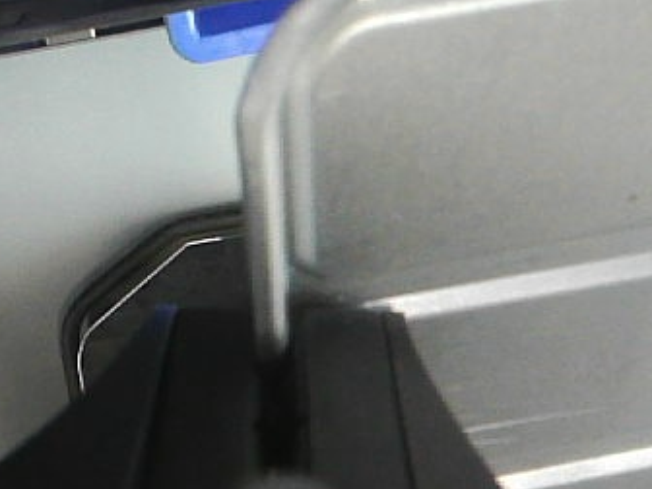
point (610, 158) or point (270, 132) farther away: Point (610, 158).
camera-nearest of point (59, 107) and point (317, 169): Point (317, 169).
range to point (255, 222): 11.6 cm.
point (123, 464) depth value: 8.2 cm.
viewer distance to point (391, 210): 13.3 cm.
